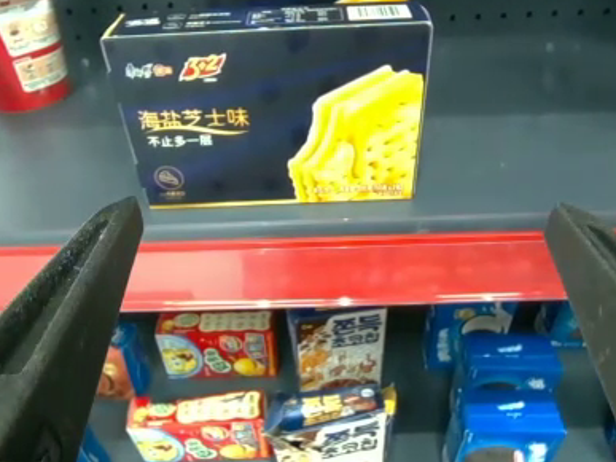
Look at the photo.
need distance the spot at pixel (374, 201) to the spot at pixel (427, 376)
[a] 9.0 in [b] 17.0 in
[b]

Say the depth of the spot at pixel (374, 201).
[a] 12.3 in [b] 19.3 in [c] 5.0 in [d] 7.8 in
[a]

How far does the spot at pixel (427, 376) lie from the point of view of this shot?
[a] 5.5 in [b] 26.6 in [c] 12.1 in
[b]

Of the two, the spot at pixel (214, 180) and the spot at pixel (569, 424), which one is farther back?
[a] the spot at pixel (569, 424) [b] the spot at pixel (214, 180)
[a]

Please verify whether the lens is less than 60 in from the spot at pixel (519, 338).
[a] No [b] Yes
[b]

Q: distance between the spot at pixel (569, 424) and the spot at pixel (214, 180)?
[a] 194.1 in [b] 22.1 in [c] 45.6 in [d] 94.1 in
[b]

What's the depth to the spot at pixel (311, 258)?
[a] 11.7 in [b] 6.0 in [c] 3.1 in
[a]

